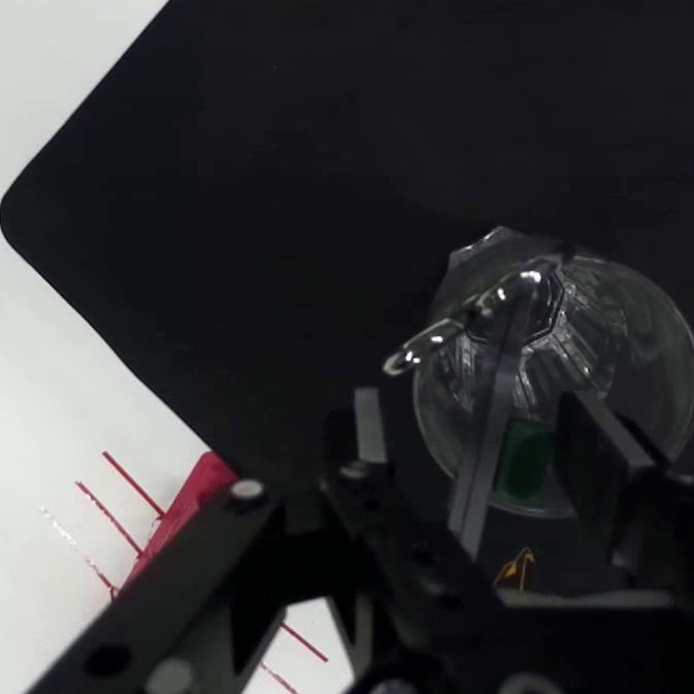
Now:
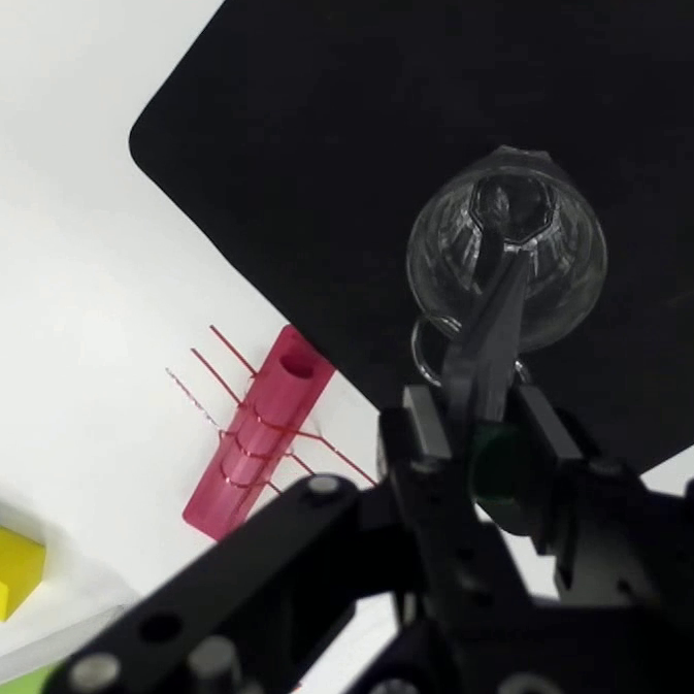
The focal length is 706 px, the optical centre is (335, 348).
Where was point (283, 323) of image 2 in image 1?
[202, 450]
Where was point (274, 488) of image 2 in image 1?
hidden
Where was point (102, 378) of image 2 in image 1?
out of view
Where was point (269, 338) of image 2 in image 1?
[183, 469]
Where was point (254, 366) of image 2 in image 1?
[161, 505]
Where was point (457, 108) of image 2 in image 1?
[435, 192]
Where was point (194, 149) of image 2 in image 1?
[90, 227]
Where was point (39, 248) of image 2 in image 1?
out of view
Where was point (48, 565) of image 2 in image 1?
out of view
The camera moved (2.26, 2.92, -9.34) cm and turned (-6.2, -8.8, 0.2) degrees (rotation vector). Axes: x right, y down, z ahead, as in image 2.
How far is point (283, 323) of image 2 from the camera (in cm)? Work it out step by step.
In image 1: (202, 450)
Lens distortion: small
Corrected for the turn = (202, 450) rotated by (6.2, 8.8, -0.2) degrees = (313, 372)
Shift in y = 372 - 323 = 49 px
Pixels from centre = 372 - 348 = 24 px
Depth = (focal length * move down - pixels from centre * move ahead) / shift = (706 * 2.92 - 24 * (-9.34)) / 49 = (2061.52 - (-224.16)) / 49 = 2285.68 / 49 = 46.6 cm
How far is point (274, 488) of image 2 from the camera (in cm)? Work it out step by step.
In image 1: hidden, so can't triangulate
Depth by eye: about 51.4 cm
